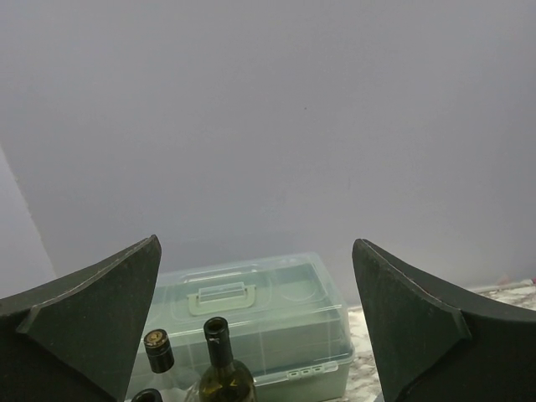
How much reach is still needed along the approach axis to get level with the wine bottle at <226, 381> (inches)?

0.5 in

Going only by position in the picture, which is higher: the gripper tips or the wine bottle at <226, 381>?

The gripper tips

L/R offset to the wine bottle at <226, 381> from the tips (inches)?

Left 1.9 in

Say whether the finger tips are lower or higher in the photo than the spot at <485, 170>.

Lower

